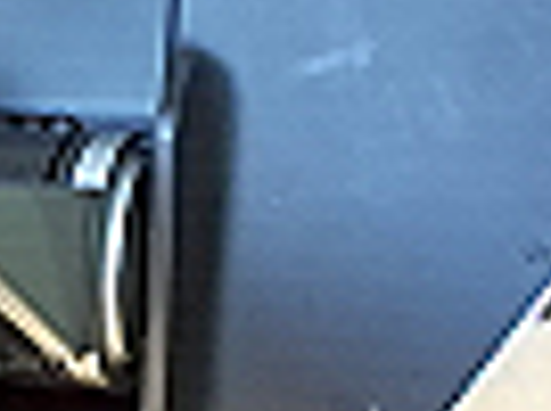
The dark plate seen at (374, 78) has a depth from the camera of 39.5 cm.
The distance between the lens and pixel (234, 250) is 39.6 cm.
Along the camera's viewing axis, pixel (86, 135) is 35.2 cm out.
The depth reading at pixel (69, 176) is 33.2 cm.
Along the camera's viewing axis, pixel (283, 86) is 39.6 cm out.
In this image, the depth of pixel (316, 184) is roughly 39.6 cm.
